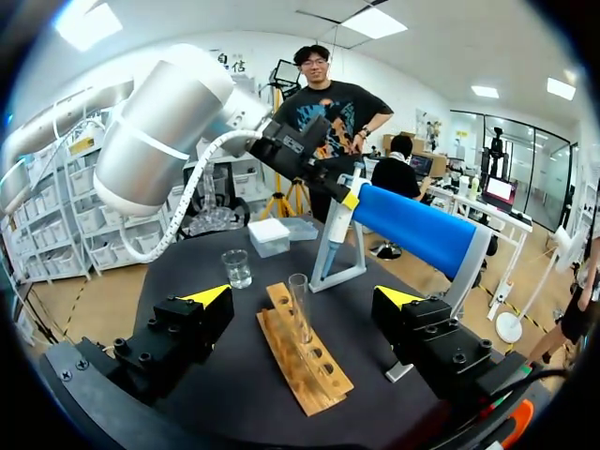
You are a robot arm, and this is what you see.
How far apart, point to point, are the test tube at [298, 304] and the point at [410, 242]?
172 millimetres
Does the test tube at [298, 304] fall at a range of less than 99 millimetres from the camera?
No
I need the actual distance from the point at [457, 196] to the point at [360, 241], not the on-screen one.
1422 millimetres
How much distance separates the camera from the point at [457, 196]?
1275 millimetres
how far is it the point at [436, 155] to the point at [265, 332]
3864 millimetres
